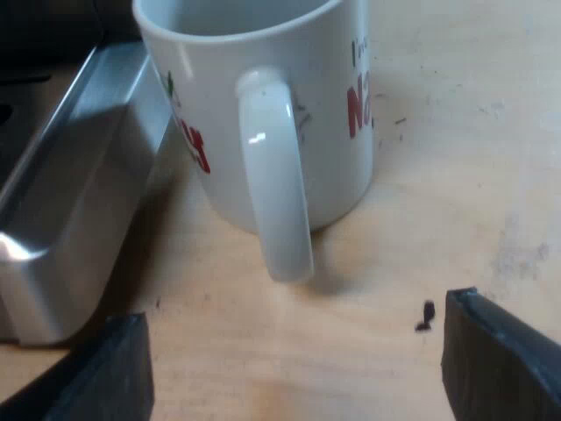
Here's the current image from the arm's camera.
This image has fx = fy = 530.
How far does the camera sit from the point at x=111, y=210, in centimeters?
approx. 20.9 cm

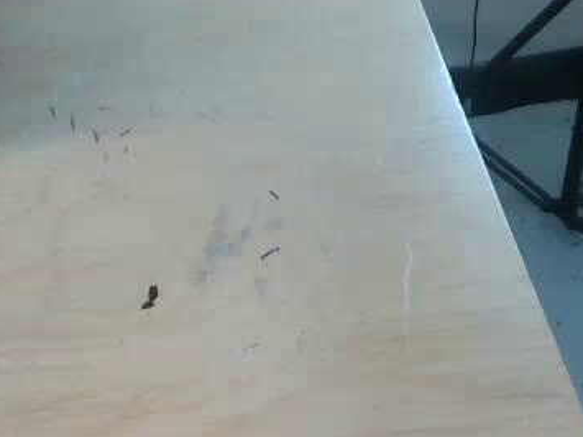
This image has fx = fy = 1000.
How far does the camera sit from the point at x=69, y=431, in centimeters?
approx. 39.2 cm

